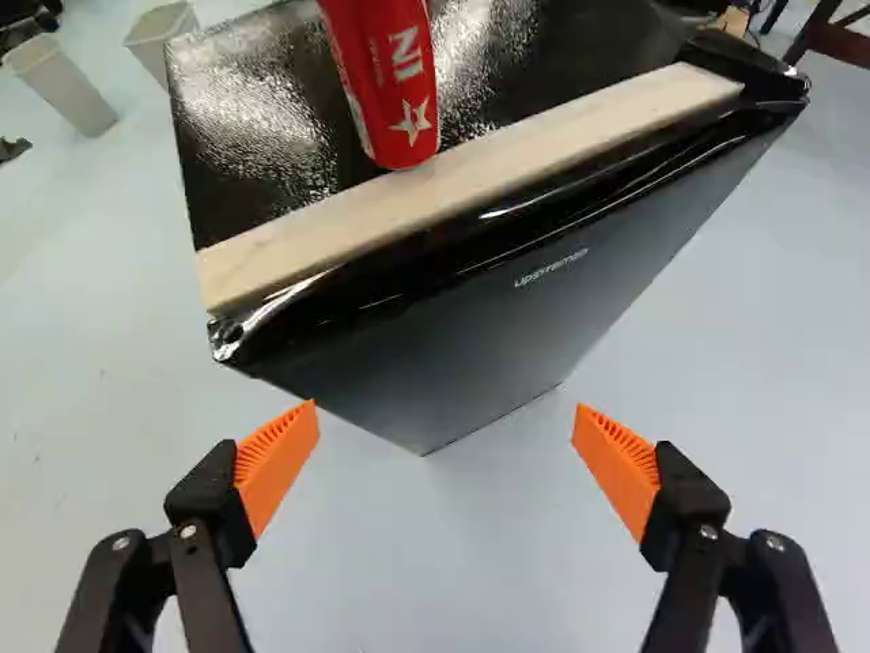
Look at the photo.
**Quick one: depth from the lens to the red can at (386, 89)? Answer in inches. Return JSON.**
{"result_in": 7.6}

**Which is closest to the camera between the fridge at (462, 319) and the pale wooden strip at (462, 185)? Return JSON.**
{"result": "pale wooden strip"}

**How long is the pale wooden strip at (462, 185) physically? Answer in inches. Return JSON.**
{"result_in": 16.7}

